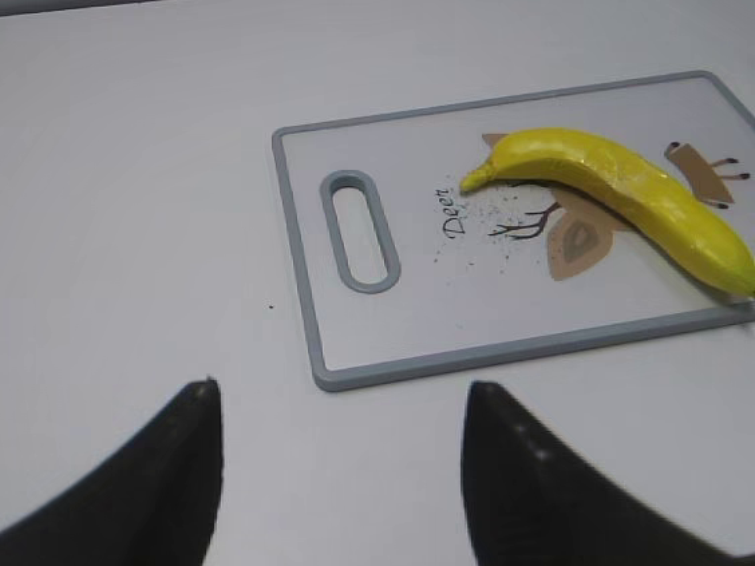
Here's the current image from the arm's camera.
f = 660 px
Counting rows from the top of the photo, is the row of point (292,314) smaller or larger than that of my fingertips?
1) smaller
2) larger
1) smaller
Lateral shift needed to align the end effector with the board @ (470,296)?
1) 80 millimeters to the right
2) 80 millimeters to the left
1) 80 millimeters to the right
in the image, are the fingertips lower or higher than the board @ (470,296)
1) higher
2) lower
2) lower
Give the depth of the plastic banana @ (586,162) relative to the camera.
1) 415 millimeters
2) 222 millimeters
1) 415 millimeters
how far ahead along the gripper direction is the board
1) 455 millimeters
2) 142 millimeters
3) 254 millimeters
3) 254 millimeters
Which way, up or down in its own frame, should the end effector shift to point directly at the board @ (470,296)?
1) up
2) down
2) down
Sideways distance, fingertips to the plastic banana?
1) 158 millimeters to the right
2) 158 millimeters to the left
1) 158 millimeters to the right
